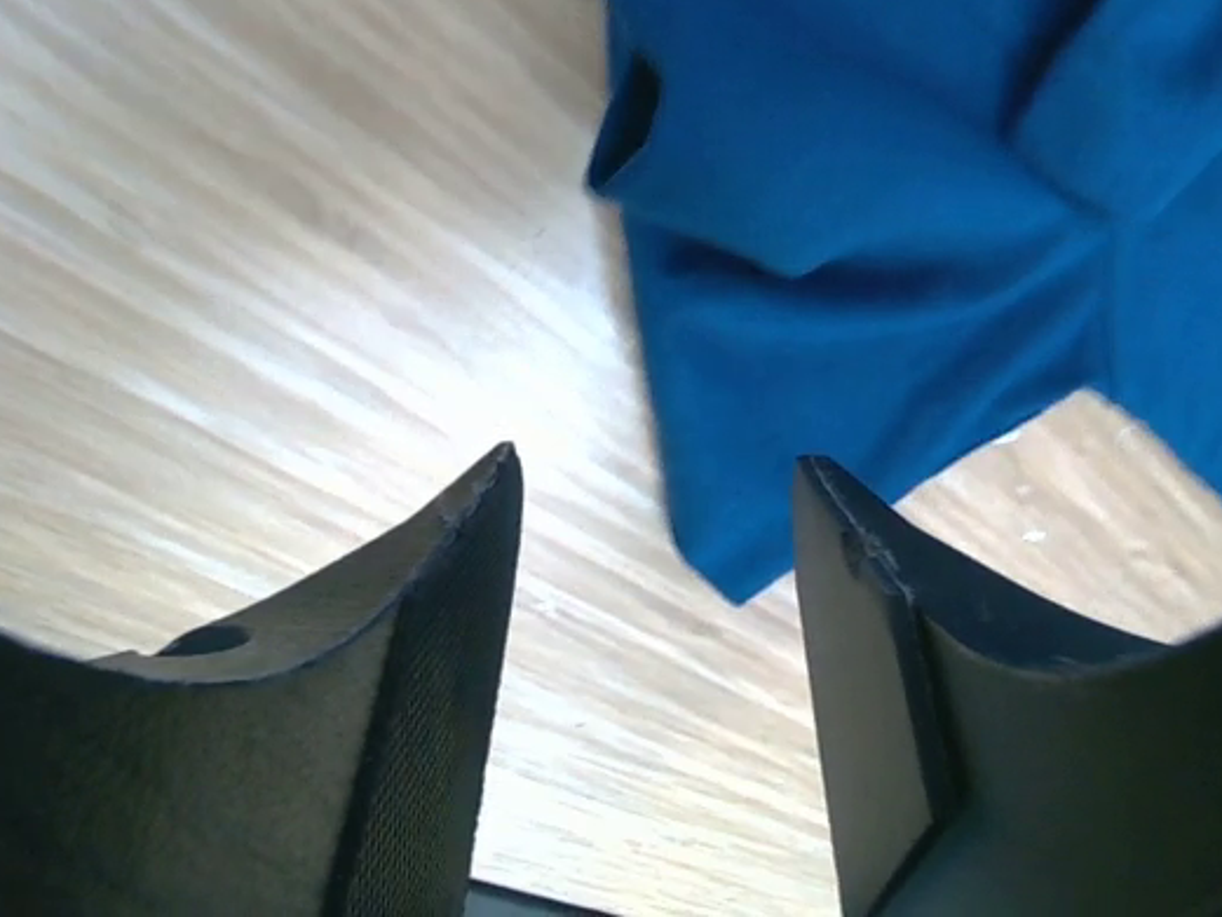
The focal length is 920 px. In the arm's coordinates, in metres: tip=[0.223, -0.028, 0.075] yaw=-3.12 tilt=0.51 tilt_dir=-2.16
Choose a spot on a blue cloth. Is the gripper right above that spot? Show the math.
Blue cloth: at (1021, 97)
Spot straight below the gripper: (573, 313)
Error right in the picture ~ 0.106 m
Error up in the picture ~ 0.043 m
Picture right, in the arm's axes = (cos(yaw), sin(yaw)) = (cos(-3.12), sin(-3.12)) = (-1.000, -0.022)
Picture up, in the arm's axes = (-sin(yaw), cos(yaw)) = (0.022, -1.000)
Move = error right * picture right + error up * picture up = 0.106 * (-1.000, -0.022) + 0.043 * (0.022, -1.000) = (-0.105, -0.045) m
New position = tip + move = (0.223, -0.028) + (-0.105, -0.045) = (0.118, -0.073) m
Length of the move = sqrt((-0.105)**2 + (-0.045)**2) = 0.114 m
Lined up (within 0.02 m)? 0.114 >= 0.02, so no
